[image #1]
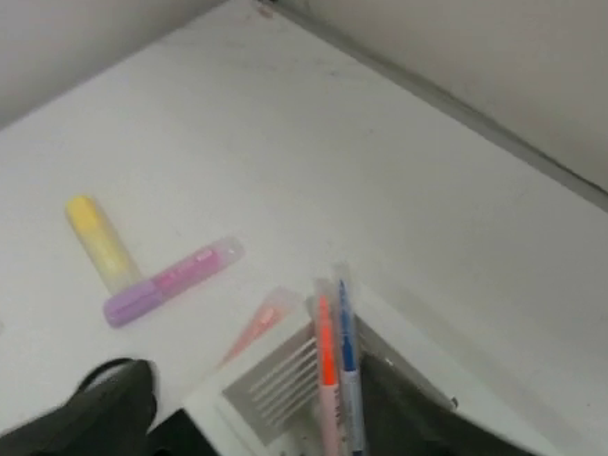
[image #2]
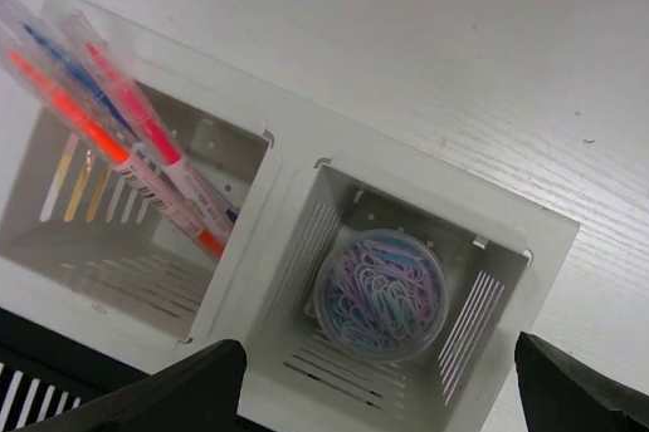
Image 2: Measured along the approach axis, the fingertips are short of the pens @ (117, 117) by 7.0 cm.
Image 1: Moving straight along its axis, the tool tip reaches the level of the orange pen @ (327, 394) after 5.6 cm.
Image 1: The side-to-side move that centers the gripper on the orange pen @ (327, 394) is 3.1 cm to the right.
